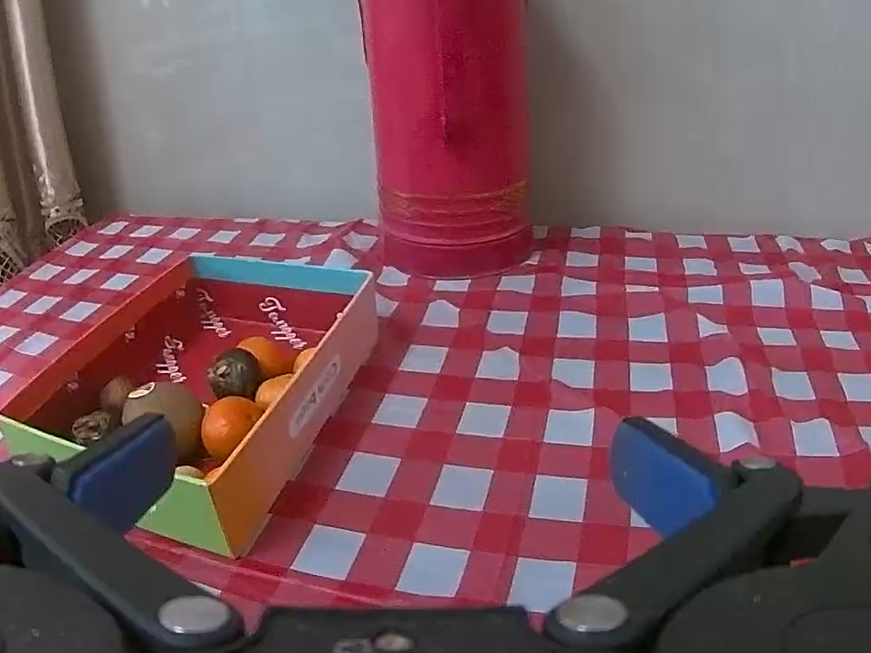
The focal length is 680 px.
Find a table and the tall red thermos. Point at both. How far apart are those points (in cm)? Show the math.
Table: pixel (730, 372), depth ~ 43.8 cm
Tall red thermos: pixel (450, 73), depth ~ 52.1 cm
Difference across the image ~ 30.1 cm
Depth difference = 52.1 - 43.8 = 8.3 cm
Total distance = sqrt(difference across the image**2 + depth difference**2) = sqrt(30.1**2 + 8.3**2) = 31.2 cm
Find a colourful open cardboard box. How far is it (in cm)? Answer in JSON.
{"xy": [315, 417], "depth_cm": 41.6}
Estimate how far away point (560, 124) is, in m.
0.68
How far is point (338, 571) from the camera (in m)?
0.32
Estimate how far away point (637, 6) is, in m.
0.61
